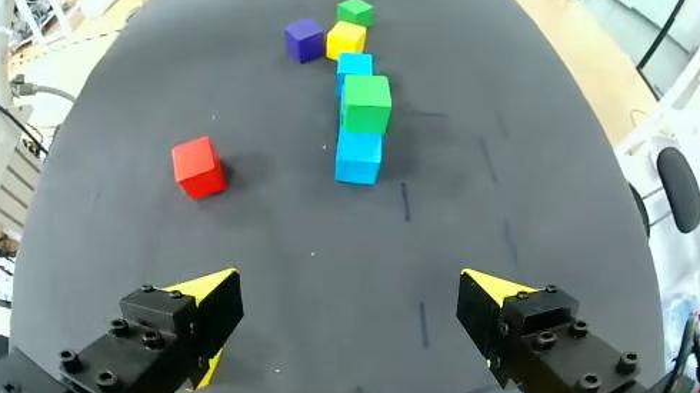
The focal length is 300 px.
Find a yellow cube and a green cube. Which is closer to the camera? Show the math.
Yellow cube: at (346, 36), depth: about 27.3 cm
Green cube: at (366, 96), depth: about 19.2 cm
Comparison: 19.2 < 27.3
Closer to the camera: green cube
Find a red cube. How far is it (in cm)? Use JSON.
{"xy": [197, 165], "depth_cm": 18.5}
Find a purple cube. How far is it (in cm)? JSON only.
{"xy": [305, 36], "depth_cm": 26.9}
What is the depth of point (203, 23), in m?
0.32
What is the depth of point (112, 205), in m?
0.19
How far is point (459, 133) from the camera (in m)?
0.26
